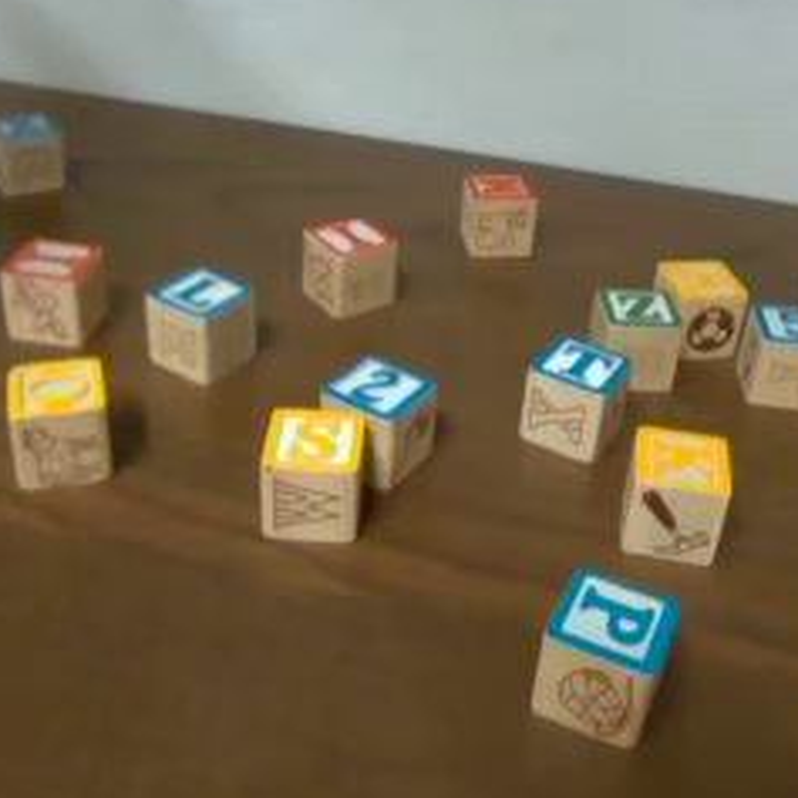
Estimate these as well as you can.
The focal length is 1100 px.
- how wide the yellow-topped cube at [678, 496] is? Reply in plain English.
- roughly 32 millimetres
- Compute the depth of the yellow-topped cube at [678, 496] in camera coordinates. Reply in plain English.
- That's 341 millimetres.
